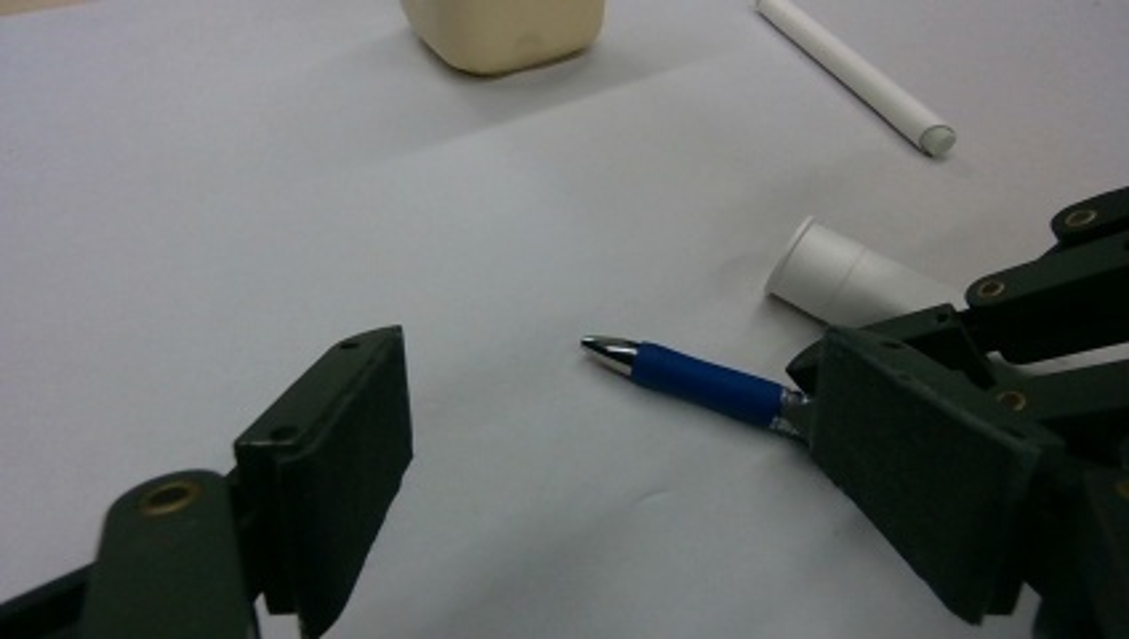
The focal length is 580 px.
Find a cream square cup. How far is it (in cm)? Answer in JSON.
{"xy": [491, 35], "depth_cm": 24.4}
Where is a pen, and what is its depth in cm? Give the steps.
Position in the image: (722, 390)
Opposite edges: (581, 342), (788, 411)
Size in pixels = sqrt((788 - 581)^2 + (411 - 342)^2) = 218 px
Real size ≈ 5.8 cm
Depth = focal length * real size / size in pixels = 580 * 5.8 / 218 = 15.4 cm
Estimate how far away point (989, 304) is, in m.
0.108
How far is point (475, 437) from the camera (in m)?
0.148
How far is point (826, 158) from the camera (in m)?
0.233
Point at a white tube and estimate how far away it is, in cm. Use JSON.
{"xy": [914, 121], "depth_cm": 23.5}
